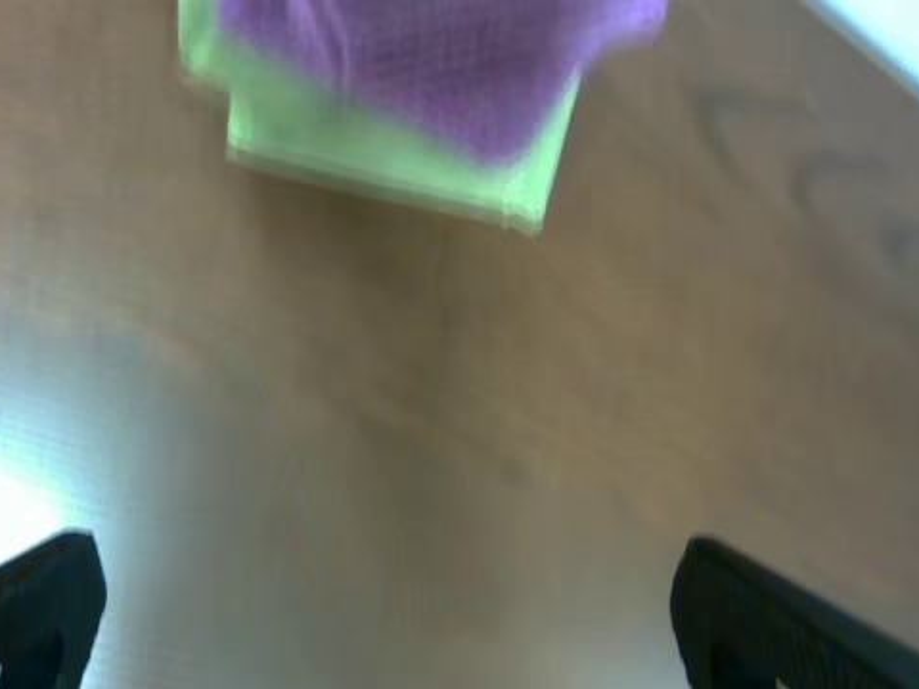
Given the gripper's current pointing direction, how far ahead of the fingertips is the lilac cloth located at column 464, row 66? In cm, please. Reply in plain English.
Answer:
The approach-axis offset between the TCP and the lilac cloth located at column 464, row 66 is 17.7 cm.
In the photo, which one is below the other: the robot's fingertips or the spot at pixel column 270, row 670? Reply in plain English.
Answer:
The spot at pixel column 270, row 670 appears below the robot's fingertips in the photo.
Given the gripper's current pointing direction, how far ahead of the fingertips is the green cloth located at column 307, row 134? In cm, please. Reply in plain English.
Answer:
The approach-axis offset between the TCP and the green cloth located at column 307, row 134 is 19.6 cm.
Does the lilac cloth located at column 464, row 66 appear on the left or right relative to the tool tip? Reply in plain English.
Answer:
For alignment with the lilac cloth located at column 464, row 66, the direction of travel is right.
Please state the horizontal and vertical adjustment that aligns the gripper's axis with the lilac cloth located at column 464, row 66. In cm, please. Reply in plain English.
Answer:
Aligning the claw with the lilac cloth located at column 464, row 66 in the gripper frame takes 3.0 cm right and 6.5 cm up.
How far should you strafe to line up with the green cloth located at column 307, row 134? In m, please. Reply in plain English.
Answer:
The off-center distance of the green cloth located at column 307, row 134 from the gripper centerline is 0.030 m left.
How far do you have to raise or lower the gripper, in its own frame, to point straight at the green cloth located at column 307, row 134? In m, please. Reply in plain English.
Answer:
The TCP, moving up or down in gripper coordinates to center on the green cloth located at column 307, row 134, needs to go 0.038 m up.
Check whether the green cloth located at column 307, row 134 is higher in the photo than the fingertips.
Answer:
Yes.
